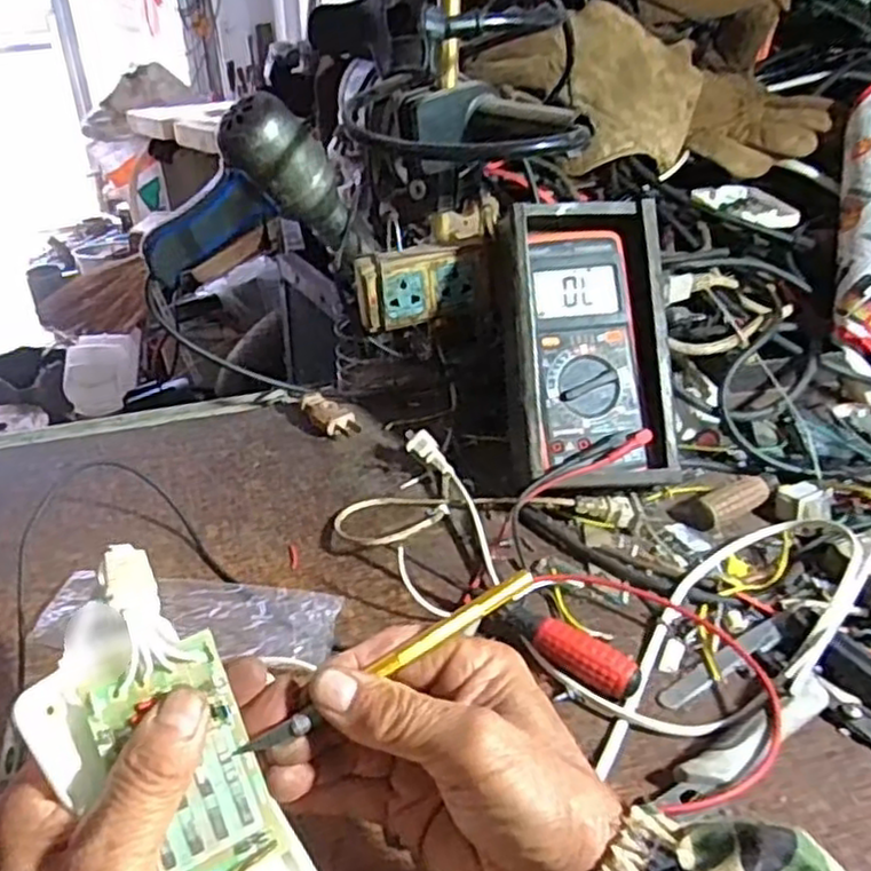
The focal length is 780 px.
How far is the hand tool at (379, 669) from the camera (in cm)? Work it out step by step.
Edges: (248, 754), (534, 576)
Physical span parallel to the image plane ≈ 13.2 cm
Span in the image = √((534 − 248)² + (754 − 576)²) = 337 px
Distance from the camera = focal length × physical span / span in the image = 780 × 13.2 / 337 = 30.6 cm
